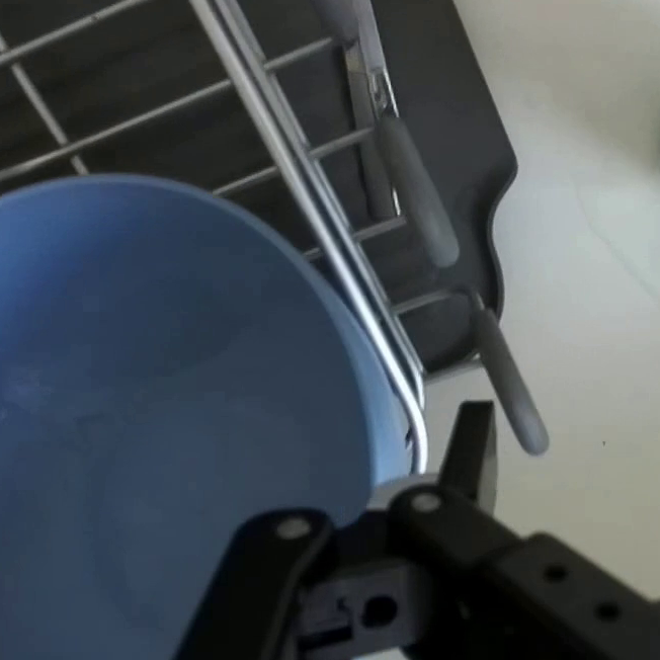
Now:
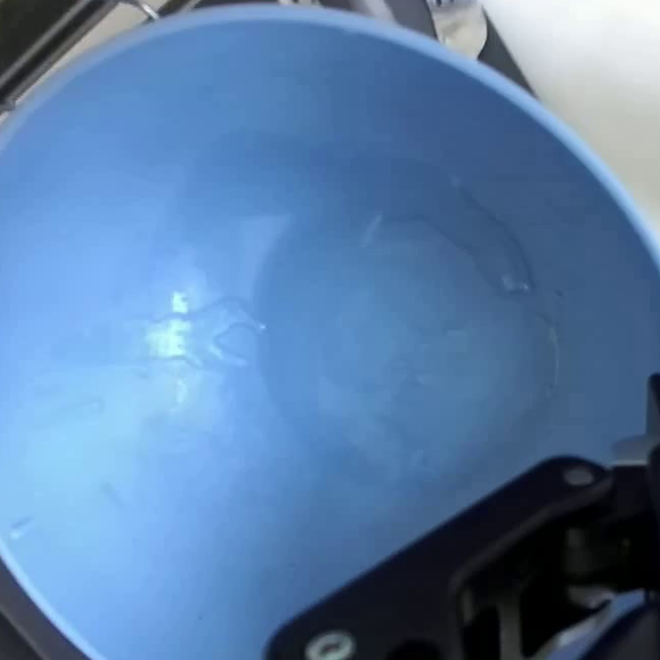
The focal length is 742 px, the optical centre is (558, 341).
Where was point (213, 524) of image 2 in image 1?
out of view
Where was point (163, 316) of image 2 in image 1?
out of view
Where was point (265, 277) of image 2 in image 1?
out of view
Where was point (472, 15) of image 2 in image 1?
out of view
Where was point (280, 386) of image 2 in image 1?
out of view
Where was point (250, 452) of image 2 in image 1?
out of view
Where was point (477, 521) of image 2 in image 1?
on the gripper
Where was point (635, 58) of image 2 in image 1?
out of view
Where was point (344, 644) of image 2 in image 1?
on the gripper
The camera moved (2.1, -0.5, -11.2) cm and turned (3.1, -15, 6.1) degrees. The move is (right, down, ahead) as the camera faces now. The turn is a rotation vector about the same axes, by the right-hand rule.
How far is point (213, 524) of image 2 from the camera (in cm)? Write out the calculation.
Match in image 1: out of view, so can't triangulate
Estimated depth ≈ 21.1 cm
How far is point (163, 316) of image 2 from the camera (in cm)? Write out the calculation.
Match in image 1: out of view, so can't triangulate
Estimated depth ≈ 20.8 cm
